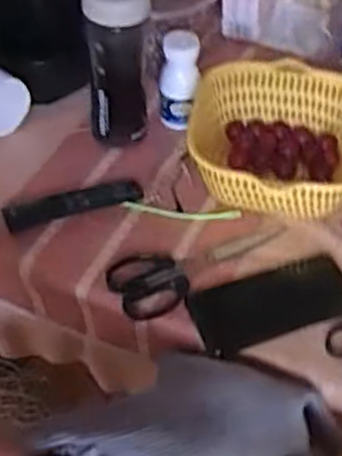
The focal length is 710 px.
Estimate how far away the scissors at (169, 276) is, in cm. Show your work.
Edges: (106, 270), (277, 237)
Real size across the line of sight ~ 17.9 cm
Apparent size = sqrt((277 - 106)**2 + (270 - 237)**2) = 174 px
Distance from the camera = focal length * real size / apparent size = 710 * 17.9 / 174 = 73.0 cm
